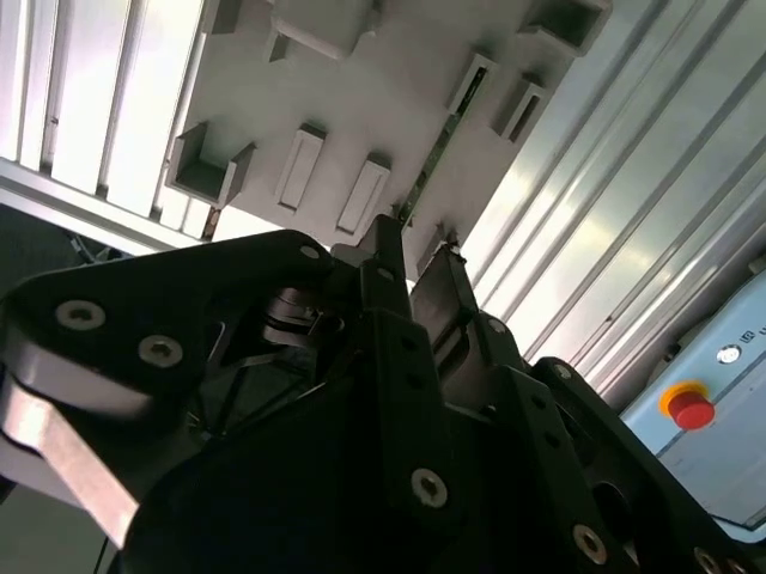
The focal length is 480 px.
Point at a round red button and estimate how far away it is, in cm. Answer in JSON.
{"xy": [689, 409], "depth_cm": 35.1}
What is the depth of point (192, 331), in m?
0.07
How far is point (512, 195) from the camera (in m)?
0.33
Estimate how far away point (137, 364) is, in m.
0.07
